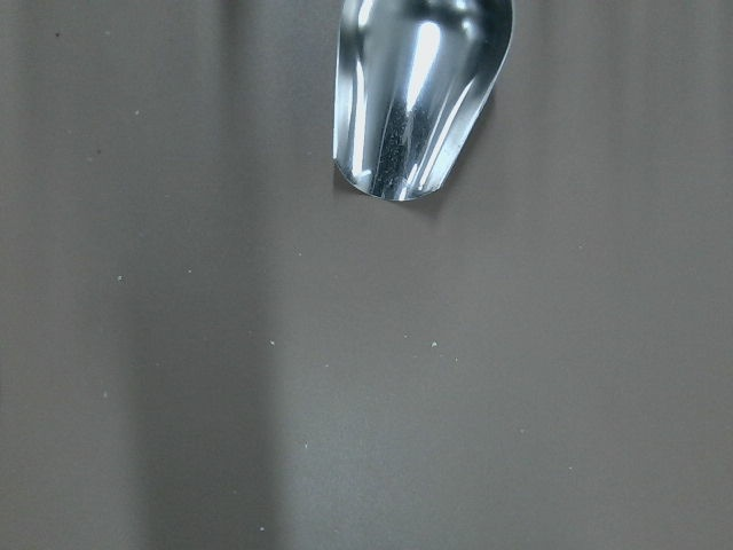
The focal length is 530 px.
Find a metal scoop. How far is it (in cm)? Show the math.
Location: (418, 65)
Edge pixels: (336, 97), (485, 101)
Apparent size = sqrt((485 - 336)^2 + (101 - 97)^2) = 149 px
Real size: about 8.7 cm
Depth = focal length * real size / apparent size = 530 * 8.7 / 149 = 30.9 cm
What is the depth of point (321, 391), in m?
0.338
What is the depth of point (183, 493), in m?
0.336
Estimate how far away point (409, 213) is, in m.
0.338
